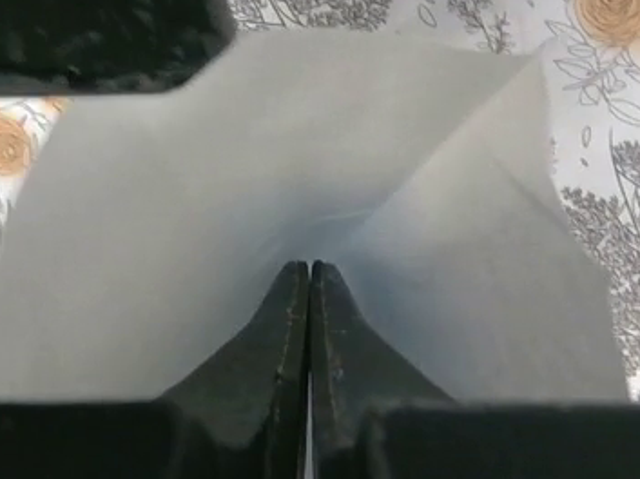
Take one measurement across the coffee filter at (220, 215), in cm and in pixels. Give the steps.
Actual span ≈ 25.9 cm
Opposite edges: (9, 215), (566, 215)
Apparent span = 566 - 9 = 557 px
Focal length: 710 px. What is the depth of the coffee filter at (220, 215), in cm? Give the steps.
Depth = focal length · actual span / apparent span = 710 · 25.9 / 557 = 33.0 cm
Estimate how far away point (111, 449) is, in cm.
3.2
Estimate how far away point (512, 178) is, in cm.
31.8
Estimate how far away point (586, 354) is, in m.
0.326
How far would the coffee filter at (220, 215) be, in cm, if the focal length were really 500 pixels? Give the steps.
Depth = focal length · actual span / apparent span = 500 · 25.9 / 557 = 23.2 cm
